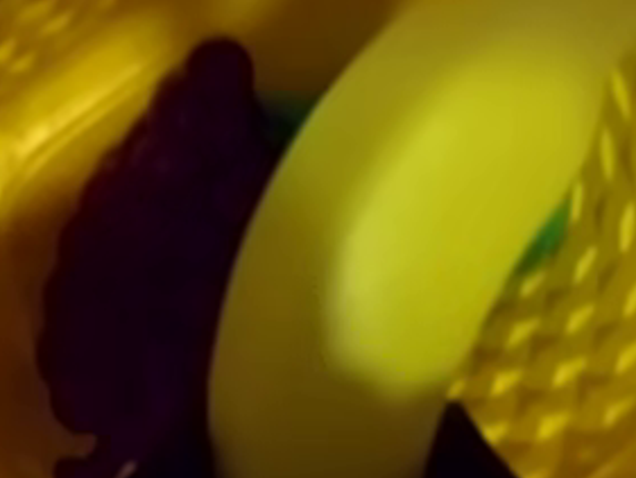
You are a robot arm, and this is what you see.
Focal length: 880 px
Which one's further back, the point at (50,161) or the point at (342,461)?
A. the point at (342,461)
B. the point at (50,161)

B

From the camera's point of view, is the point at (227,7) more than 30 cm away?
A. No
B. Yes

A

how far away is the point at (381,195) from the camera in this shot
A. 16 cm
B. 10 cm

B

Please report the distance between the lens and the point at (5,229).
A. 22 cm
B. 10 cm

A

Quick sanity check: the point at (537,429) more than 30 cm out from the camera?
A. No
B. Yes

A

Camera-to-point at (96,227) range?
A. 11 cm
B. 22 cm

B

what's the real distance the point at (5,229) to the point at (96,227)
A. 10 cm
B. 3 cm
C. 5 cm

B

So how far is the point at (50,161) from the point at (342,461)?
A. 15 cm
B. 58 cm
C. 29 cm

A

